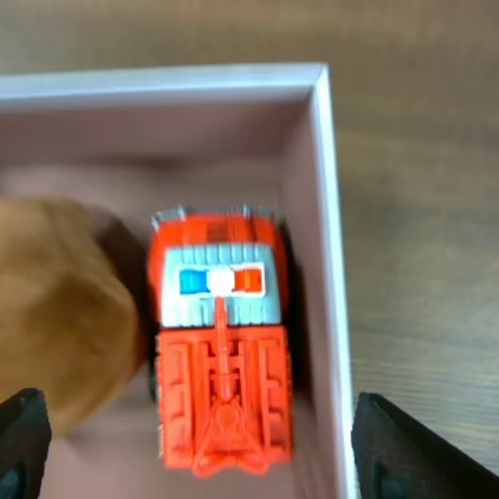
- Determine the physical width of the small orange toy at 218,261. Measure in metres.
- About 0.044 m.
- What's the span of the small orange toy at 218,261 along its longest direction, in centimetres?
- About 9.0 cm.
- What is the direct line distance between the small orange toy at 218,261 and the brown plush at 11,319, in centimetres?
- About 6.9 cm.
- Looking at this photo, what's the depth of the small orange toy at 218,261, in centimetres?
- About 15.7 cm.
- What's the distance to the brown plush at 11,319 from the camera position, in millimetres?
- About 138 mm.
